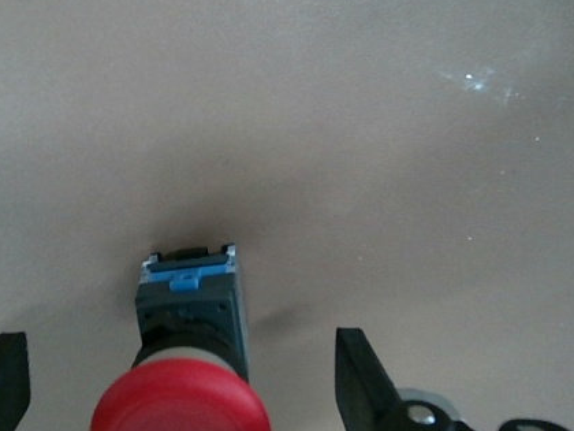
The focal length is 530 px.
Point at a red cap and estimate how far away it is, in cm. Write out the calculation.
Location: (178, 411)
Edges: (96, 411), (265, 411)
Span in the image = 265 - 96 = 169 px
Real span: about 3.6 cm
Depth = focal length * real span / span in the image = 530 * 3.6 / 169 = 11.3 cm
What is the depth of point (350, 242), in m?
0.180
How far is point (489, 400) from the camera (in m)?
0.190
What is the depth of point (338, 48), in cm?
17.0
